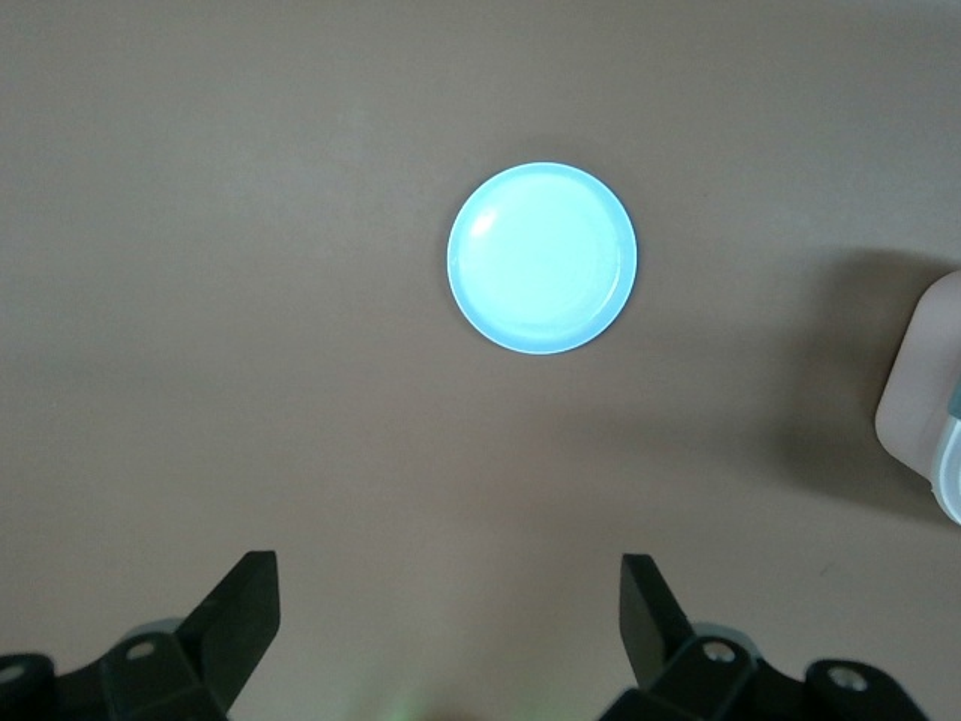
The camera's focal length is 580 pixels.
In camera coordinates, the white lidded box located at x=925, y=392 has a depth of 50.2cm.
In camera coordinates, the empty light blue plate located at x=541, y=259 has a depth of 58.3cm.
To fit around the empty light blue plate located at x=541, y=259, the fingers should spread 18.7cm.
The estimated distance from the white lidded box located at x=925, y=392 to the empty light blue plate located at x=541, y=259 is 36.2cm.
